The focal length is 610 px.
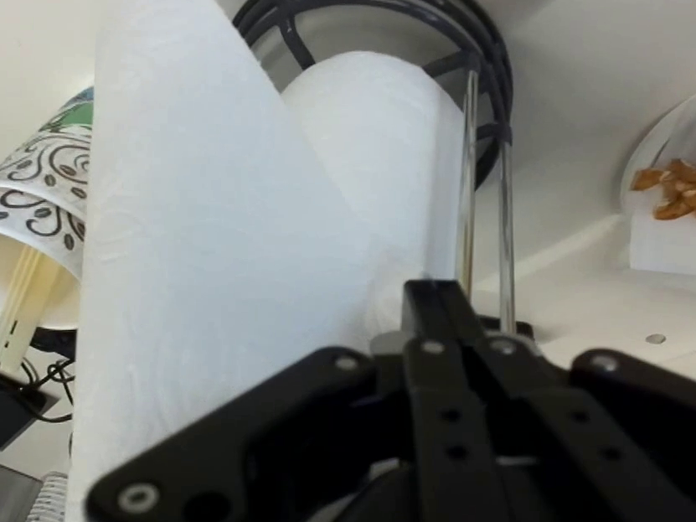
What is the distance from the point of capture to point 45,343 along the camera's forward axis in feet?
1.959

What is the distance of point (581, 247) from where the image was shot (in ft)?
1.381

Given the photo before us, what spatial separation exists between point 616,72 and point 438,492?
300 millimetres

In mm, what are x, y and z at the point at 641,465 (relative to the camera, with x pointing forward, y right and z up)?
(88, 41, -29)

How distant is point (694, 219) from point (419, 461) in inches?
13.33

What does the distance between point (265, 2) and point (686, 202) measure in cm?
25.4

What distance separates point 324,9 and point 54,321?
22.9 cm

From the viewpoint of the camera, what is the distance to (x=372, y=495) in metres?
0.090

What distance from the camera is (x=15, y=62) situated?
37.9 centimetres

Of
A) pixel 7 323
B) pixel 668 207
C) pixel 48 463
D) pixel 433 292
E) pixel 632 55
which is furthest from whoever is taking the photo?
pixel 48 463

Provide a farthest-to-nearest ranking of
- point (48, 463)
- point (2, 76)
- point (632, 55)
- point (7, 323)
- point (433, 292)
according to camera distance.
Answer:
point (48, 463) > point (2, 76) > point (7, 323) > point (632, 55) > point (433, 292)

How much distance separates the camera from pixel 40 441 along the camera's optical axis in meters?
0.947

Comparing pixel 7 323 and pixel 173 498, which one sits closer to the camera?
pixel 173 498

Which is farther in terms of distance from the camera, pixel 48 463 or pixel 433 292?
pixel 48 463

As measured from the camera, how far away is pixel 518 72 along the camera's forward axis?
12.99 inches

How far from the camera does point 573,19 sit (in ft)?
1.000

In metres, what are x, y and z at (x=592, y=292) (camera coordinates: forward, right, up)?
(0.452, 0.176, -0.022)

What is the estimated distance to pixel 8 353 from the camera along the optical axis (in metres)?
0.336

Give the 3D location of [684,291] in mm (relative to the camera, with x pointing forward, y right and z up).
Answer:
(433, 230, -21)

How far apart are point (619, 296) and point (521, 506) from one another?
0.400 metres

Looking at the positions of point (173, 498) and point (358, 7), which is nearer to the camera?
point (173, 498)

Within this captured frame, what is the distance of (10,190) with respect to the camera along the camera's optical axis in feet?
0.974

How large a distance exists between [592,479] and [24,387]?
81.1 centimetres
